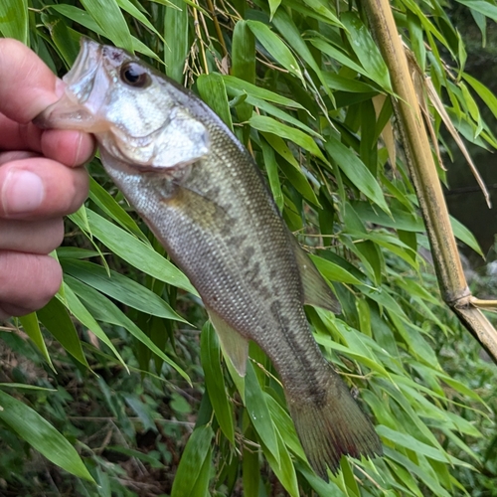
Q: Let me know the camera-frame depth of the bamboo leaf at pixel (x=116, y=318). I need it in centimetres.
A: 37.5 centimeters.
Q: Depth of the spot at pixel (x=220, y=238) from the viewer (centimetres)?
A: 30.2 centimeters.
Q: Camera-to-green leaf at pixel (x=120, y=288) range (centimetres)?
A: 38.6 centimeters.
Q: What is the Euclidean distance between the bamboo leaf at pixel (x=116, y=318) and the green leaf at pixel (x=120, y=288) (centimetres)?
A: 1.7 centimeters.
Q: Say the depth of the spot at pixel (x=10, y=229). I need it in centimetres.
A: 30.1 centimeters.
